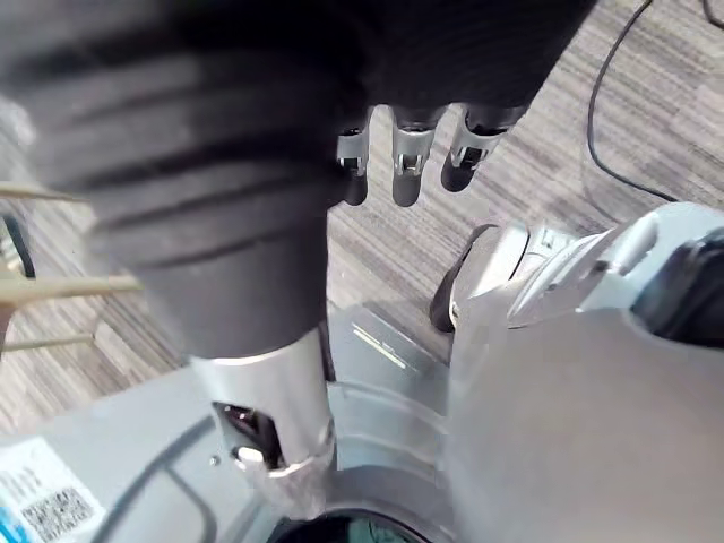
Q1. Which is further into the scene, point column 688, row 416 or point column 473, row 523? Answer in a sentence.
A1. Between point column 688, row 416 and point column 473, row 523, the one lying at greater depth is point column 473, row 523.

Q2. From the camera, how far is point column 645, row 420? Answer in a sentence.
A2. The picture puts point column 645, row 420 at a depth of 8.3cm.

Q3. How far are point column 473, row 523 and point column 645, row 420 from each other? Answer in a sentence.
A3. The actual distance between point column 473, row 523 and point column 645, row 420 is close to 7.7cm.

Q4. Please tell me the depth of point column 627, row 459 as seen from the camera. Answer in a sentence.
A4. Relative to the camera, point column 627, row 459 sits at a depth of 8.2cm.

Q5. What's the z-distance of point column 84, row 218 from the camera? Answer in a sentence.
A5. The picture puts point column 84, row 218 at a depth of 85.6cm.

Q6. Compute the depth of point column 76, row 385 in camera coordinates. Answer in a sentence.
A6. Point column 76, row 385 has a depth from the camera of 90.8cm.

